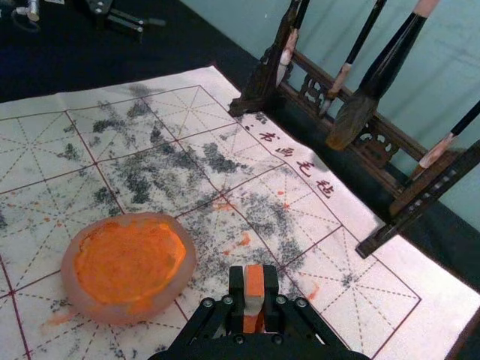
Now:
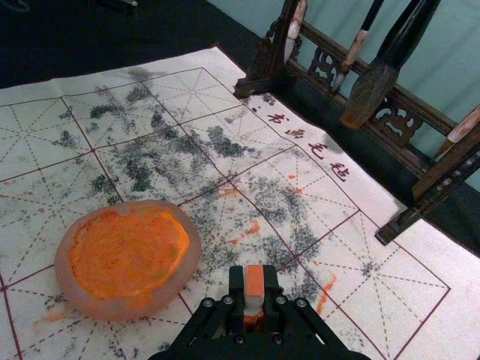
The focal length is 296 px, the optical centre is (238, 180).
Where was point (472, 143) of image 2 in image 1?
[440, 169]
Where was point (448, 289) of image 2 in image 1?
[419, 299]
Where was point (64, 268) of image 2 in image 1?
[70, 274]
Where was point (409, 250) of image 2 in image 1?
[386, 263]
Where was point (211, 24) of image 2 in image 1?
[209, 43]
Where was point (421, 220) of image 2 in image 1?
[397, 235]
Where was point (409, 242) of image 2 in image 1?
[385, 256]
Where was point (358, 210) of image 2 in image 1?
[341, 225]
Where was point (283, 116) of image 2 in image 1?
[274, 135]
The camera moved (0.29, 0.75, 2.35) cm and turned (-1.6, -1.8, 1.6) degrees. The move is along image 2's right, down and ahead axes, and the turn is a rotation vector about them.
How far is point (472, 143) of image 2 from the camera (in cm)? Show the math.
Same point in image 1: (440, 169)
Lens distortion: small
Corrected for the turn = (440, 169) rotated by (1.6, 1.8, -1.6) degrees = (454, 154)
Parallax in x = 454 - 472 = -18 px
Pixels from centre = 454 - 238 = 216 px
Depth = (focal length * move right - pixels from centre * move ahead) / parallax = (296 * 0.29 - 216 * 2.35) / (-18) = (85.84 - 507.6) / (-18) = -421.76 / (-18) = 23.4 cm
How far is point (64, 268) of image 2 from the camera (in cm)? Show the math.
Same point in image 1: (70, 274)
Lens distortion: small
Corrected for the turn = (70, 274) rotated by (1.6, 1.8, -1.6) degrees = (86, 268)
Parallax in x = 86 - 64 = 22 px
Pixels from centre = 86 - 238 = -152 px
Depth = (focal length * move right - pixels from centre * move ahead) / parallax = (296 * 0.29 - (-152) * 2.35) / 22 = (85.84 - (-357.2)) / 22 = 443.04 / 22 = 20.1 cm
